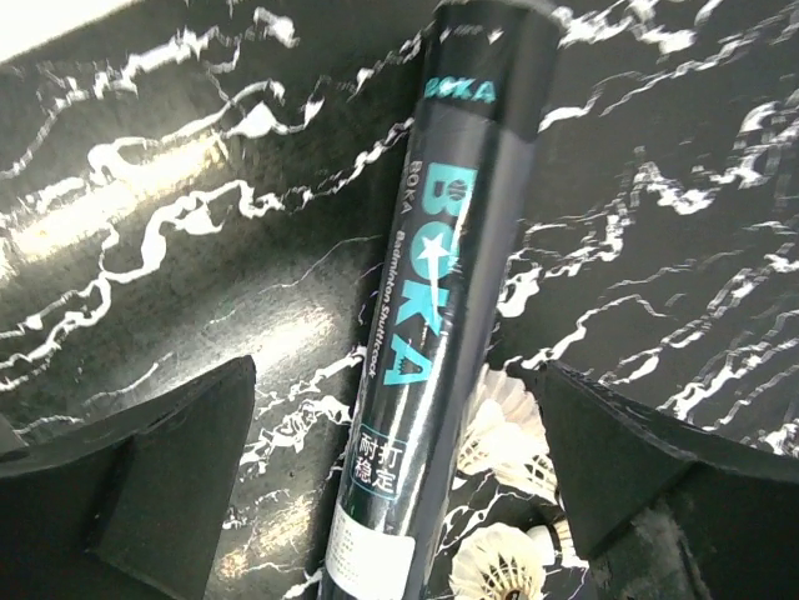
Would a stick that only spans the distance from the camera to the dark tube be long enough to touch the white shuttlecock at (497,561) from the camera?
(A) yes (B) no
B
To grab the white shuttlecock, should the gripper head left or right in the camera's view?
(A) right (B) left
A
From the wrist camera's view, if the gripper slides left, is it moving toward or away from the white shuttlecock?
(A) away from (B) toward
A
